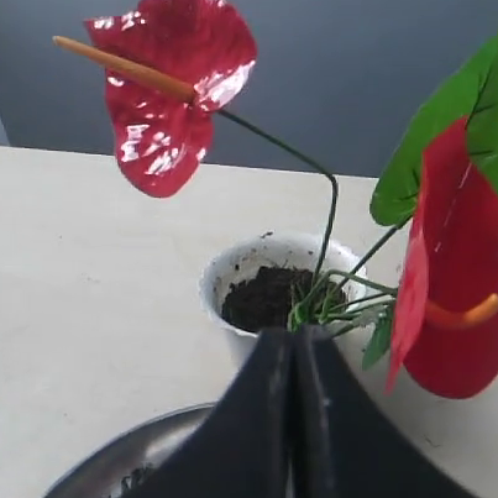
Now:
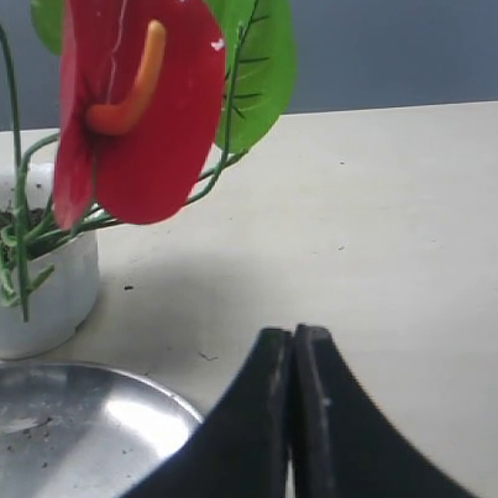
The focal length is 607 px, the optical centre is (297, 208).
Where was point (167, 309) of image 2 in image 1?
[395, 381]
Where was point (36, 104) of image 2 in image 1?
[290, 132]
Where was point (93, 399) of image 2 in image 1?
hidden
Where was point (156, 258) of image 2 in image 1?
hidden
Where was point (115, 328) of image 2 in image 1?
hidden
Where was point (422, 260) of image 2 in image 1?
out of view
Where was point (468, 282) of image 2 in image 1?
out of view
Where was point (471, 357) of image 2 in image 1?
out of view
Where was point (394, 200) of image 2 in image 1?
out of view
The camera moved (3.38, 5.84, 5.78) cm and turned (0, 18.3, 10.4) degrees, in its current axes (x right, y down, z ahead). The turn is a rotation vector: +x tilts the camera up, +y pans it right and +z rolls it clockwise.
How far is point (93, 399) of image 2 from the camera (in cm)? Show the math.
Match in image 1: hidden, so can't triangulate
Estimated depth ≈ 31.8 cm
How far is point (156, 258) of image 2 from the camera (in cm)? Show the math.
Match in image 1: hidden, so can't triangulate
Estimated depth ≈ 43.3 cm
